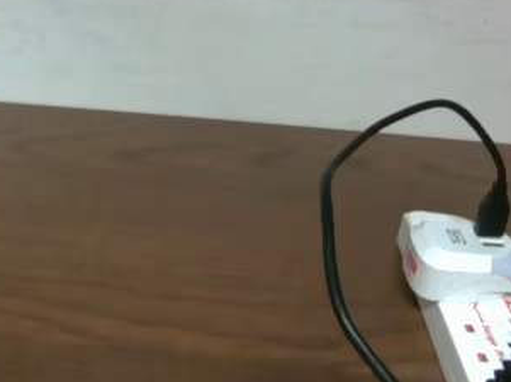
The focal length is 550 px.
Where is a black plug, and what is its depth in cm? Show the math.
Pixel: (491, 219)
Endpoints: (488, 236), (499, 182)
Span in pixels = √((499 − 488)² + (236 − 182)²) = 55 px
Physical span ≈ 3.5 cm
Distance = focal length × physical span ÷ span in pixels = 550 × 3.5 ÷ 55 = 35.0 cm
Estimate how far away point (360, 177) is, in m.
0.52
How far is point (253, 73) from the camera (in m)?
0.58
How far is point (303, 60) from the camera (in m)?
0.58
